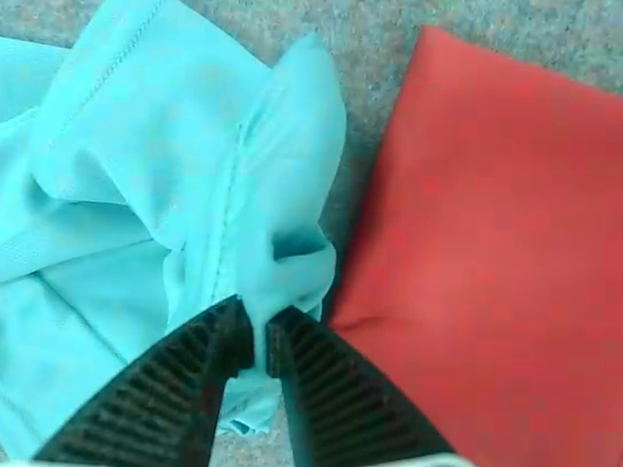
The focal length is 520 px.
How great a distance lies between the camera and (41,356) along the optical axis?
0.643ft

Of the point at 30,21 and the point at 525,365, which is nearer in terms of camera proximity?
the point at 30,21

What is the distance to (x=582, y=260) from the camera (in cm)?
20.4

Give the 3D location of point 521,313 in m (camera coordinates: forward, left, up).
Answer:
(0.210, -0.083, -0.032)

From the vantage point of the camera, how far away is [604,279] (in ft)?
0.676

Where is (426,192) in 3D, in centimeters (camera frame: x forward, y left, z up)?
(19.5, -4.3, 1.5)

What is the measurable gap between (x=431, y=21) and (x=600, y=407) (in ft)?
0.544

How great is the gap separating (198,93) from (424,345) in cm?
13.0

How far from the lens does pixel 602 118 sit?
189mm

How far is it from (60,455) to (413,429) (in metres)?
0.058

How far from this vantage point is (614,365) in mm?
214

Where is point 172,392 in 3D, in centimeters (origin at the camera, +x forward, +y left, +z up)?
(9.5, 2.6, -2.9)

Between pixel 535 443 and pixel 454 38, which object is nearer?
pixel 454 38

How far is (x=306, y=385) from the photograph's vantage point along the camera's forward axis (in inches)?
3.99

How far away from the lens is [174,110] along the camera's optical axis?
0.171 m

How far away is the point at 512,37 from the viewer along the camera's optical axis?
19.3cm

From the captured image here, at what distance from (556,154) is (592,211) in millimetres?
27

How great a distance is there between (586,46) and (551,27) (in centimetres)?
1.5

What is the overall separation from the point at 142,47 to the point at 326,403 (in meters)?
0.134

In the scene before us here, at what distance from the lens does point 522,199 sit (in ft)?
0.647

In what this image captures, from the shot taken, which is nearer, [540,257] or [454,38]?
[454,38]
